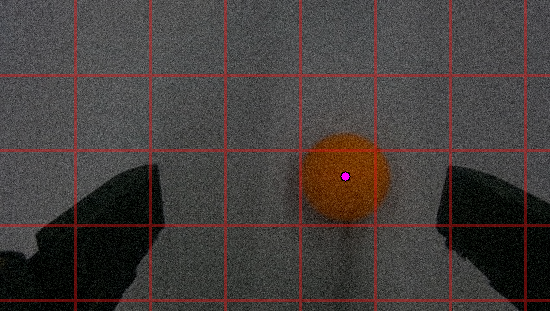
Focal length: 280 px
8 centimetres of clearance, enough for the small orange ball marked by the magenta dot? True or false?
True
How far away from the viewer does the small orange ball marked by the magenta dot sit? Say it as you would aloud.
Twelve centimetres
